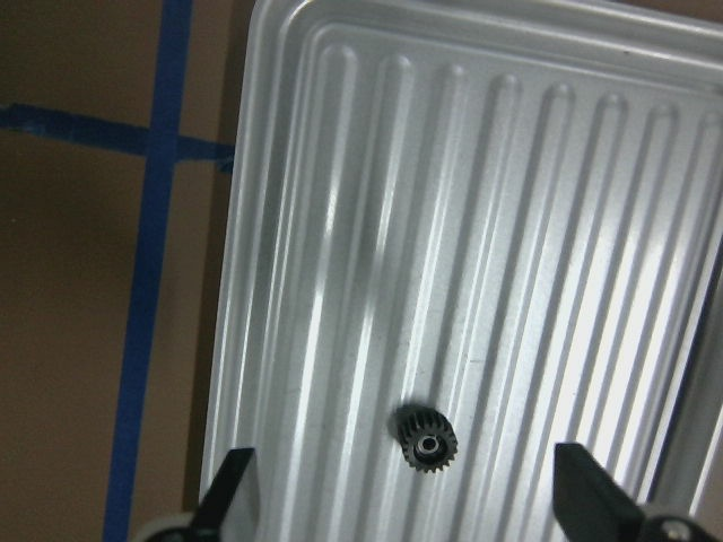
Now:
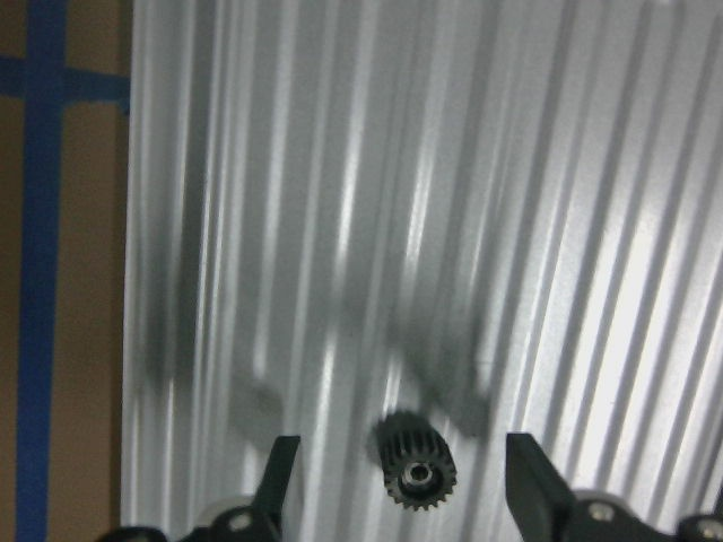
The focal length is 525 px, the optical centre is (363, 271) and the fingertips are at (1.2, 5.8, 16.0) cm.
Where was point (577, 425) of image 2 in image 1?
[549, 410]
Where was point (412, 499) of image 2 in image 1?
[423, 464]
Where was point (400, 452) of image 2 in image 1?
[415, 427]
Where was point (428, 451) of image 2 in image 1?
[436, 427]
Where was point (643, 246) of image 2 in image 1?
[598, 275]
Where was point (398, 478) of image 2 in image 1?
[413, 447]
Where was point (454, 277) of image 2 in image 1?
[458, 295]
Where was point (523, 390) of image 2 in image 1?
[508, 382]
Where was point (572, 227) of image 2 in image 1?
[545, 260]
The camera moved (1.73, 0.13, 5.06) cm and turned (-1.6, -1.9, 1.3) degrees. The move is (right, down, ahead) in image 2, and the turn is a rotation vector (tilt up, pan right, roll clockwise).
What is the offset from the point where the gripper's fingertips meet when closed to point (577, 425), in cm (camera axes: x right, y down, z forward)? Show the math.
Same point in image 1: (549, 410)
Lens distortion: small
Corrected for the turn = (549, 410) rotated by (1.6, 1.9, -1.3) degrees = (570, 392)
Parallax in y = 392 - 425 = -33 px
Pixels from centre = 392 - 271 = 121 px
Depth = (focal length * move down - pixels from centre * move ahead) / parallax = (525 * 0.13 - 121 * 5.06) / (-33) = (68.25 - 612.26) / (-33) = -544.01 / (-33) = 16.5 cm
Right of the camera = (x - centre x) * depth / focal length = (577 - 363) * 16.5 / 525 = 6.7 cm
Down from the camera = (y - centre y) * depth / focal length = (425 - 271) * 16.5 / 525 = 4.8 cm
From the fingertips = (right, down, depth) - fingertips = (6.7, 4.8, 16.5) - (1.2, 5.8, 16.0) = (5.5, -1.0, 0.5) cm
Between the fingers? no
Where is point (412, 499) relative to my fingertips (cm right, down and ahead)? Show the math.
Same point in image 1: (423, 464)
Lens distortion: small
Corrected for the turn = (423, 464) rotated by (1.6, 1.9, -1.3) degrees = (444, 447)
Parallax in y = 447 - 499 = -52 px
Pixels from centre = 447 - 271 = 176 px
Depth = (focal length * move down - pixels from centre * move ahead) / parallax = (525 * 0.13 - 176 * 5.06) / (-52) = (68.25 - 890.56) / (-52) = -822.31 / (-52) = 15.8 cm
Right of the camera = (x - centre x) * depth / focal length = (412 - 363) * 15.8 / 525 = 1.5 cm
Down from the camera = (y - centre y) * depth / focal length = (499 - 271) * 15.8 / 525 = 6.9 cm
From the fingertips = (right, down, depth) - fingertips = (1.5, 6.9, 15.8) - (1.2, 5.8, 16.0) = (0.3, 1.1, -0.2) cm
Between the fingers? maybe
